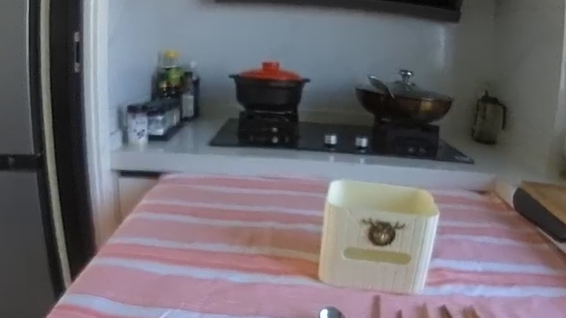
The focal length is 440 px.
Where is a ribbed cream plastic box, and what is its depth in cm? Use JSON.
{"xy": [380, 229], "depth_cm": 57.1}
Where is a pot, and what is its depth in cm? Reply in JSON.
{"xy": [403, 103], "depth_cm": 116.0}
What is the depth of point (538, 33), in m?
1.091
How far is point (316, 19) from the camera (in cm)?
146.1
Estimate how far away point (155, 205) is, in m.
0.878
